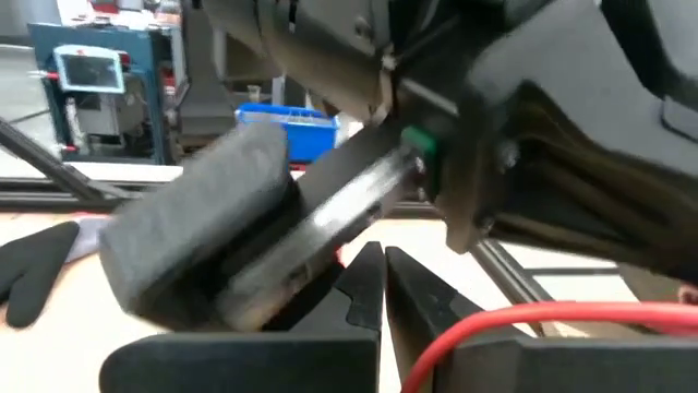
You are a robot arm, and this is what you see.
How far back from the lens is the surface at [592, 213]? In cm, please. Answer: Approx. 7.6 centimetres.
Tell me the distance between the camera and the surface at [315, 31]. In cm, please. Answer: Approx. 9.4 centimetres.
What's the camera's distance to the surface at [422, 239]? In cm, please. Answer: Approx. 49.5 centimetres.
